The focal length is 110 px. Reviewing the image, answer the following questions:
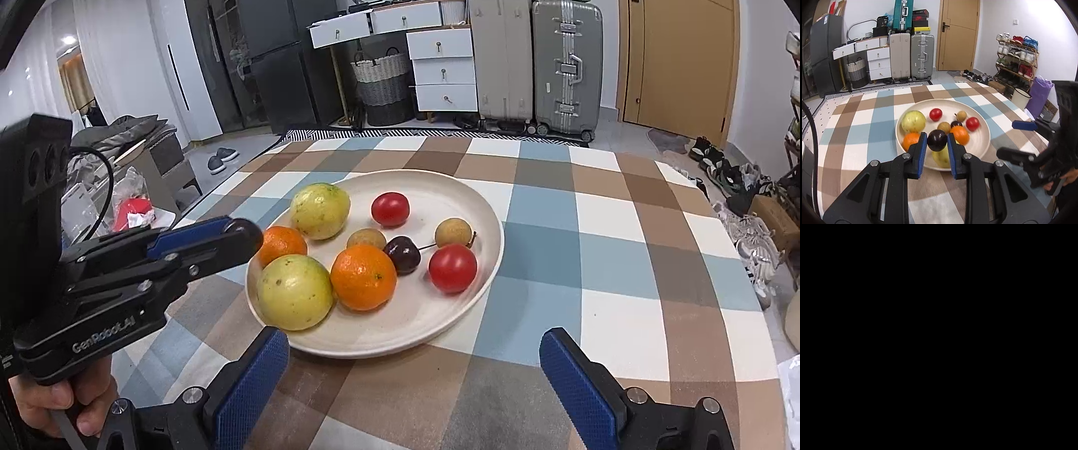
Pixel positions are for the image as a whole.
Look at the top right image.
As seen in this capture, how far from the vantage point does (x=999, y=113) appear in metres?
0.301

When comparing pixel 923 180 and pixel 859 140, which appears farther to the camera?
pixel 859 140

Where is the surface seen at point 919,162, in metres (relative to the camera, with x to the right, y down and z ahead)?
(-0.014, 0.044, 0.076)

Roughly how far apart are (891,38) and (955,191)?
1606 millimetres

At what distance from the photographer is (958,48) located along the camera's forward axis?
1.969m

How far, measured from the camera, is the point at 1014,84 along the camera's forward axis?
1187 mm

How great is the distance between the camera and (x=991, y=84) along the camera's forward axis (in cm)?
138.6

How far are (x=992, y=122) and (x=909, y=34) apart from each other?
4.913 ft

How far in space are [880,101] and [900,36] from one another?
1.315 m

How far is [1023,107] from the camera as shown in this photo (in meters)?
0.940

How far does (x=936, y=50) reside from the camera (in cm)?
189.3

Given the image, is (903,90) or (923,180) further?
(903,90)

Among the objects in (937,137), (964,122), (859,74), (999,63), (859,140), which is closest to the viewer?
(937,137)

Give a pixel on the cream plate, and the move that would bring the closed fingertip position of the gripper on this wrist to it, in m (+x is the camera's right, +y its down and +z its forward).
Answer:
[984,136], offset (0.102, 0.025, 0.071)

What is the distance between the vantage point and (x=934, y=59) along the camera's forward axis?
199.6 cm

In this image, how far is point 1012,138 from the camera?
0.216 metres

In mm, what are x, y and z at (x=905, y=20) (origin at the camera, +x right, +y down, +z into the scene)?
(-438, -1232, 1047)

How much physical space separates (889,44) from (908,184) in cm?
157.9

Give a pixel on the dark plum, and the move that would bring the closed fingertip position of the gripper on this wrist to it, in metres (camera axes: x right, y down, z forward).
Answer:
[937, 140], offset (0.000, 0.002, -0.012)
